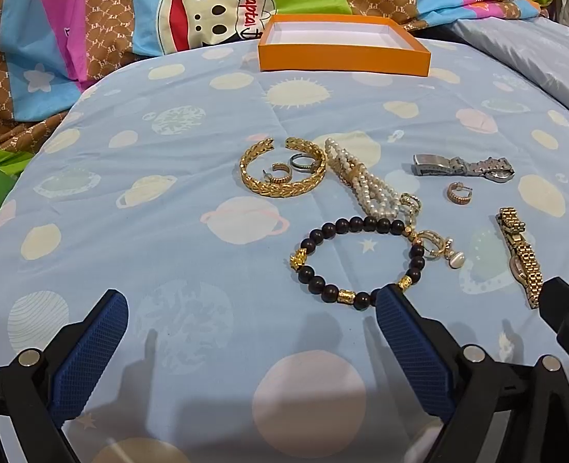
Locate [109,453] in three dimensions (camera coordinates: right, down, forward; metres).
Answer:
(-0.072, 0.101, 0.098)

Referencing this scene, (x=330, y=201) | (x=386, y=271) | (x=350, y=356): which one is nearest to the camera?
(x=350, y=356)

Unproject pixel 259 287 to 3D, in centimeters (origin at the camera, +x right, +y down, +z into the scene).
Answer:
(-1.2, 2.8, 15.7)

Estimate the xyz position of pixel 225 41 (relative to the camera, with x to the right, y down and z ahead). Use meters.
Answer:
(-0.091, -0.312, 0.450)

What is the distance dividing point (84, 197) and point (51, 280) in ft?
0.253

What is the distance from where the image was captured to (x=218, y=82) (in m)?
0.323

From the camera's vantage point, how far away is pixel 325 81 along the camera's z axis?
309 mm

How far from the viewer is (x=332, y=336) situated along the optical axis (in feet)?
0.454

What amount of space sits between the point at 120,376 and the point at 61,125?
324 mm

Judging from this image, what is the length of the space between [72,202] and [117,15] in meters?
0.450

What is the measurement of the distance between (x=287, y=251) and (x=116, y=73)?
423 millimetres

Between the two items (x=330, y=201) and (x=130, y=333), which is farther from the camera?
(x=330, y=201)

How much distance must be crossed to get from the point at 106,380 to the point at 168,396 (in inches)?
1.30

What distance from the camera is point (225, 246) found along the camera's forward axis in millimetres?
174

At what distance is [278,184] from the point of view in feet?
0.674

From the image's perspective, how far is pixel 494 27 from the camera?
41.5cm

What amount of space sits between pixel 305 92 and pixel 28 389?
311mm

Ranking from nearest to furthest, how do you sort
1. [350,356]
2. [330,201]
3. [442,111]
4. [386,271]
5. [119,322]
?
[119,322] < [350,356] < [386,271] < [330,201] < [442,111]

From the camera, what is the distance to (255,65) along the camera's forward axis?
35.1 cm

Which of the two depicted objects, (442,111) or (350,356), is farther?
(442,111)

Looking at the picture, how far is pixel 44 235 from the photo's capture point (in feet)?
0.594

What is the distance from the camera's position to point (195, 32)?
0.432 m

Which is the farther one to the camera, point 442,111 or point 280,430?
point 442,111
